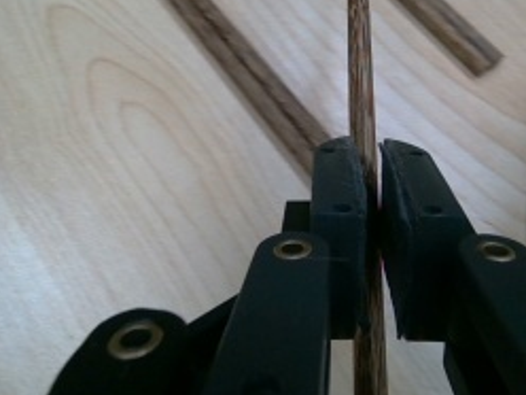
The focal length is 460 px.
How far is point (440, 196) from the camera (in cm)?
8.2
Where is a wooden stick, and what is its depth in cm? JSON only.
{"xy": [295, 126], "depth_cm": 15.8}
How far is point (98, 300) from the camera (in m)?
0.135
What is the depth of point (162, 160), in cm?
15.4
